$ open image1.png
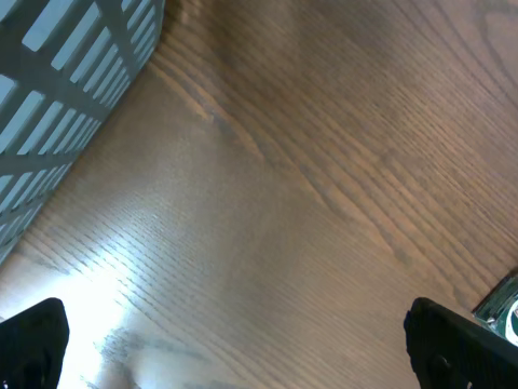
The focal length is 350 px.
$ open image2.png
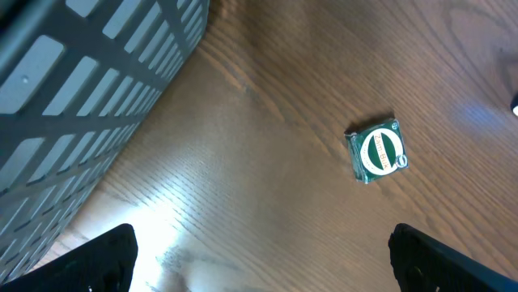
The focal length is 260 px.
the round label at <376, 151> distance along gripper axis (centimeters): 21.1
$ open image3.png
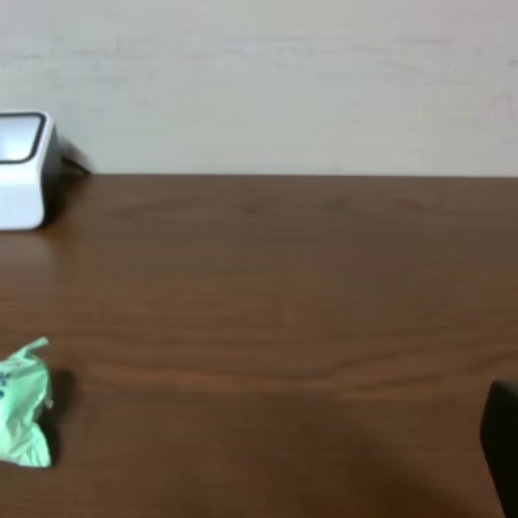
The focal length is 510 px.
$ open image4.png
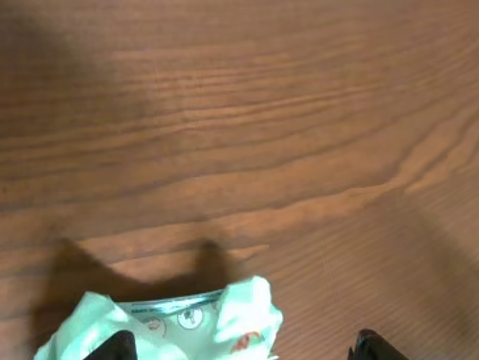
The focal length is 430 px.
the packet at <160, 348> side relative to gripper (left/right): left
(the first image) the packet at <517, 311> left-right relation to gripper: right
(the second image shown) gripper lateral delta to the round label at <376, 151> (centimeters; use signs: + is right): +14.0
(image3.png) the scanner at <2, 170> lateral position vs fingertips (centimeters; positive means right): -19.9
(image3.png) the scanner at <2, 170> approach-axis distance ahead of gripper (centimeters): 39.1
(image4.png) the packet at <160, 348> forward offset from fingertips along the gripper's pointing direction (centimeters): 5.7
